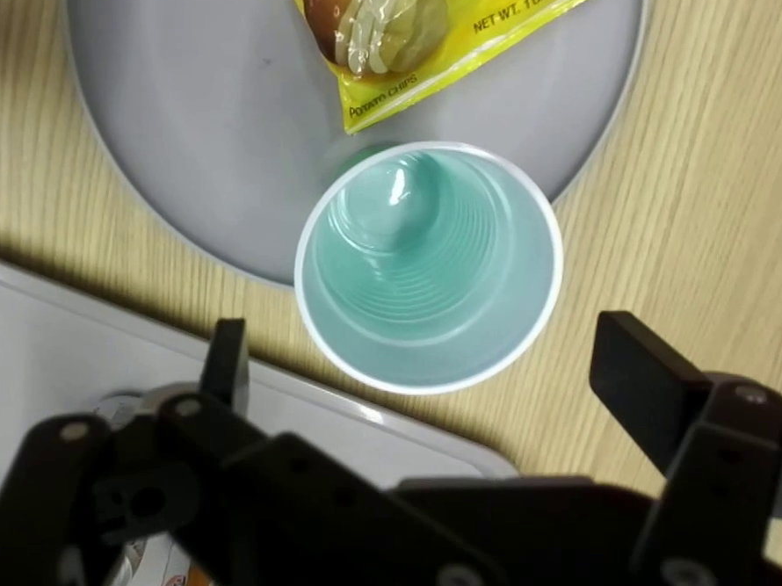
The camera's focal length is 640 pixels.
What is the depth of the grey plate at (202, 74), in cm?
31.0
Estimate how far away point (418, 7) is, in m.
0.273
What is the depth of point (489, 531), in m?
0.088
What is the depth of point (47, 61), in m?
0.316
